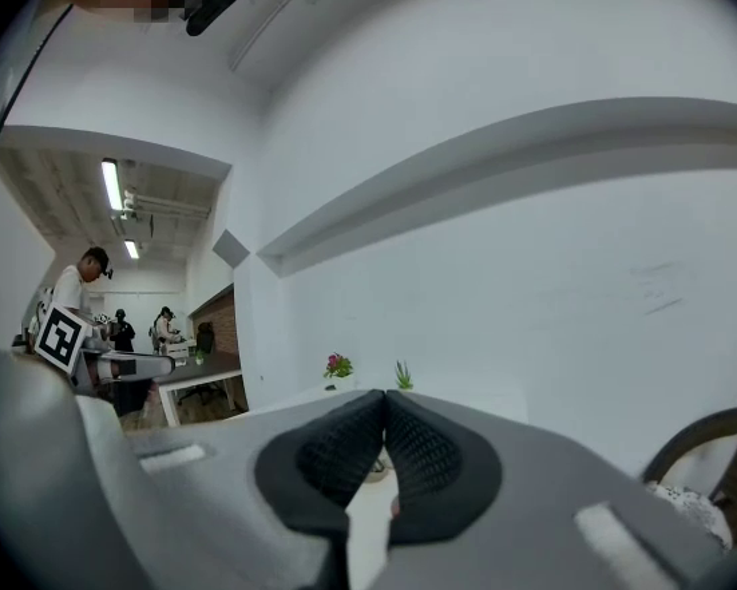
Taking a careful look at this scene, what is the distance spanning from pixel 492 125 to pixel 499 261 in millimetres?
380

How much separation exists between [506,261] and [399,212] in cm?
42.2

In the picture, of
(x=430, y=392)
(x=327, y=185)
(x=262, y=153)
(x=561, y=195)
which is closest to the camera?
(x=561, y=195)

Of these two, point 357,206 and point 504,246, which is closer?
point 504,246

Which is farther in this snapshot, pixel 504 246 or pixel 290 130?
pixel 290 130

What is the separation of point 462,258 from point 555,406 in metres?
0.537

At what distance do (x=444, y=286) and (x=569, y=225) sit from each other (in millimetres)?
418

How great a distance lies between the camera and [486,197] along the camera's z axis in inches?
20.83

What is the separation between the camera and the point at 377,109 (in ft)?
1.916

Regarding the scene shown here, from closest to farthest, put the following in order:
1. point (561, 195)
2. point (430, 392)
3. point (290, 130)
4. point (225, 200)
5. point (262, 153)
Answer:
point (561, 195), point (430, 392), point (290, 130), point (225, 200), point (262, 153)

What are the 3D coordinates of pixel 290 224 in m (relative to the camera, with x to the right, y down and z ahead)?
(-0.371, -0.333, 0.900)

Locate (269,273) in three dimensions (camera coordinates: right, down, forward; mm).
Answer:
(-636, -134, 1230)

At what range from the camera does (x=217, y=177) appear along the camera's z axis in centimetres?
123.5

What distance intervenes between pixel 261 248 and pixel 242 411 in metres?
2.210

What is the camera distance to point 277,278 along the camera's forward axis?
1265 millimetres

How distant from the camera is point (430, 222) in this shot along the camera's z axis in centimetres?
65.1

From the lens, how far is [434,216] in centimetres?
64.2

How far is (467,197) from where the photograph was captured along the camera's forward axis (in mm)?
566

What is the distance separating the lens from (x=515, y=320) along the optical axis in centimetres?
48.9

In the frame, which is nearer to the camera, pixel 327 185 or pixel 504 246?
pixel 504 246

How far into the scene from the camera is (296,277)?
1.155 m

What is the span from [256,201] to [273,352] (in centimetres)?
99.7

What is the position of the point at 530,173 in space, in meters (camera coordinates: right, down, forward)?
(0.480, -0.366, 0.437)
